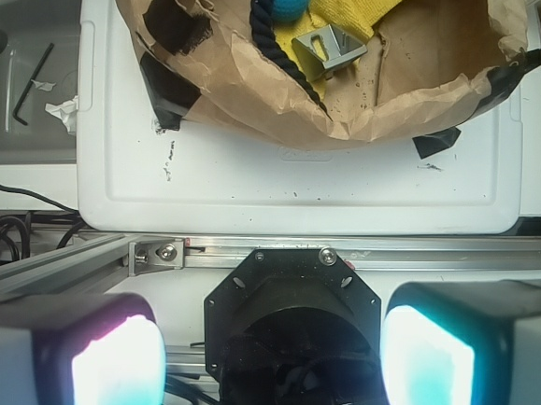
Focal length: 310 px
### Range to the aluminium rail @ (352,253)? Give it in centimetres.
26.4 centimetres

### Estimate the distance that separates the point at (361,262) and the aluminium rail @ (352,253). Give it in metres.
0.011 metres

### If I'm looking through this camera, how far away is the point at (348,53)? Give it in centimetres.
24.0 centimetres

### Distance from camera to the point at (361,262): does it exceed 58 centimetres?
no

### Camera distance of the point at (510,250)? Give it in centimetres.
26.9 centimetres

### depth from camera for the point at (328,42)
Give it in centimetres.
23.9 centimetres

